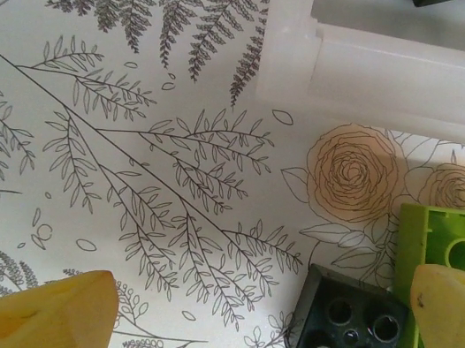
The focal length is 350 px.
**If the box drawn around the black brick seen at 347,329 is expanded until it covers the lime brick seen at 453,252 too, which vertical edge of the box stays where it was, the left or right one?**
left

**If the camera pans left, does the lime brick seen at 453,252 leave the frame earlier or later than whatever is at the centre right now?**
earlier

**After mirroring the image left-to-right, which would appear higher, the lime brick seen at 453,252 or the black brick seen at 347,329?**
the lime brick

**To drag a selection box from the center of the black brick seen at 347,329 to the center of the lime brick seen at 453,252 in top-origin pixel coordinates, would the y displacement be positive or negative?**
negative

**In a per-half count of items, which half's total, right or left, does the black brick seen at 347,329 not add to?**
left

